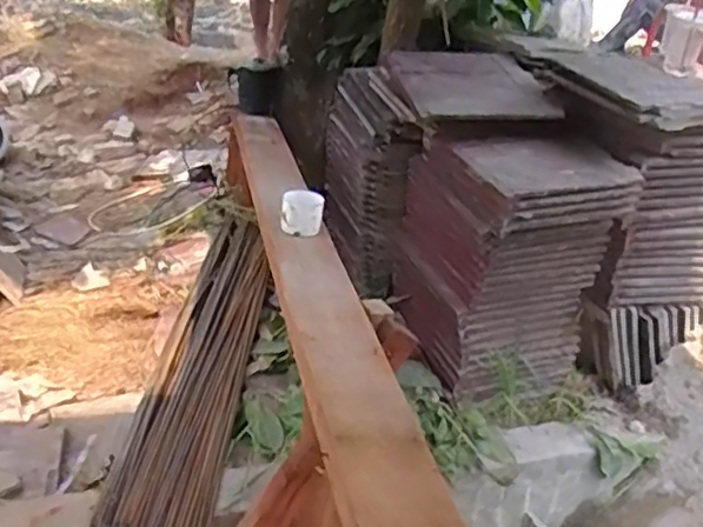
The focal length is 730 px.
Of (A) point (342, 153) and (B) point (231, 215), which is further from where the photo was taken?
(B) point (231, 215)

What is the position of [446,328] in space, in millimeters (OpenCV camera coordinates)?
(227, 155, 1732)

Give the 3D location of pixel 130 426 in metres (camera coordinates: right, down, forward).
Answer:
(-0.458, 0.338, 1.511)

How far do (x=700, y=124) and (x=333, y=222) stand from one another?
1026 millimetres

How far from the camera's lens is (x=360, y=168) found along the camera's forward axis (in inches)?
77.45

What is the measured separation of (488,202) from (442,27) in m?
0.868

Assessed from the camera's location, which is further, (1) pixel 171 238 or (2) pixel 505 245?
(1) pixel 171 238

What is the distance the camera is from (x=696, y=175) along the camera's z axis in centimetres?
162.6

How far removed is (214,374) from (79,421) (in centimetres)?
30.8

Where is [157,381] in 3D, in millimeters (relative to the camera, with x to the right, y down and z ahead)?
(-428, 261, 1608)

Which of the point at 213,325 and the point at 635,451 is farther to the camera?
the point at 213,325

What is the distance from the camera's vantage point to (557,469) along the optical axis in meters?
1.591

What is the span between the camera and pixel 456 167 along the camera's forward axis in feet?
5.769

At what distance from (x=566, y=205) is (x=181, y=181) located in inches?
69.34

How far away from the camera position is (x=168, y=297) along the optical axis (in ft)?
6.686

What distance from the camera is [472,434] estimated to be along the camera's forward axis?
157.4 centimetres

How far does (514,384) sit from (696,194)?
59.7cm

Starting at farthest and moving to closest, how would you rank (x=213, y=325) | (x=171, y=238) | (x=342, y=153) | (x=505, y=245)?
(x=171, y=238) > (x=342, y=153) > (x=213, y=325) > (x=505, y=245)

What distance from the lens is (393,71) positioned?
5.751ft

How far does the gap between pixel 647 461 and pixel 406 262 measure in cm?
77.9

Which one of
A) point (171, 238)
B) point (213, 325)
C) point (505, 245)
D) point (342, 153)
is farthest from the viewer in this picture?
point (171, 238)

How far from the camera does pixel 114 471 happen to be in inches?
54.15

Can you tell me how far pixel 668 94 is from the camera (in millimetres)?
1556
